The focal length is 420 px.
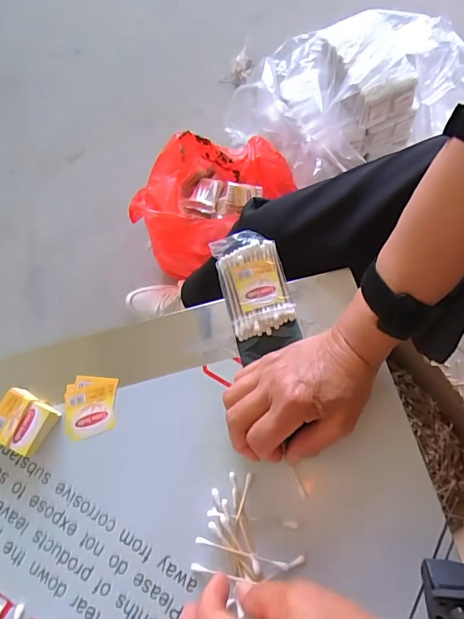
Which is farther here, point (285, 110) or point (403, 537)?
point (285, 110)

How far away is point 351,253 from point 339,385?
13.7cm

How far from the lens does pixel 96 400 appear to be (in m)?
0.38

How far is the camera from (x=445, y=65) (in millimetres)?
594

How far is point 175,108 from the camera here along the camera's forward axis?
4.218ft

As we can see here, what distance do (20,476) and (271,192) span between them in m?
0.65

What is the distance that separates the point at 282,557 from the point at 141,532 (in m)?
0.11

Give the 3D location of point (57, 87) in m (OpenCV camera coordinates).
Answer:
(-0.493, -0.629, 1.162)

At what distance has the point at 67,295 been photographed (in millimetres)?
972

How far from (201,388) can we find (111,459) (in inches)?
3.77

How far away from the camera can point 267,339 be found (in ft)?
1.27

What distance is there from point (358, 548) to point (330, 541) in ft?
0.07

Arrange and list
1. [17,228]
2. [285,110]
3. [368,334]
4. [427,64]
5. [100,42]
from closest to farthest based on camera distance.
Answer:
[368,334], [427,64], [285,110], [17,228], [100,42]

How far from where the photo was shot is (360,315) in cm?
32.3

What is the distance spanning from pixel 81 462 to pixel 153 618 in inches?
5.13

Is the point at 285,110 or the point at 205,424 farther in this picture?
the point at 285,110

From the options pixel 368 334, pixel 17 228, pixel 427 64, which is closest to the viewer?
pixel 368 334

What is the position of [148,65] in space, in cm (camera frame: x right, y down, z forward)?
(-25.1, -73.4, 121.9)

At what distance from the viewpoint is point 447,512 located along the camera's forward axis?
70.9cm

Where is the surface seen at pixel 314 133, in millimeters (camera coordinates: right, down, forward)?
(163, -348, 793)

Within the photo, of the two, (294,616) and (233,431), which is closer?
(294,616)

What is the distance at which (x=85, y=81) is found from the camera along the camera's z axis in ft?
3.87

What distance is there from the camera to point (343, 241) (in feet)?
1.26
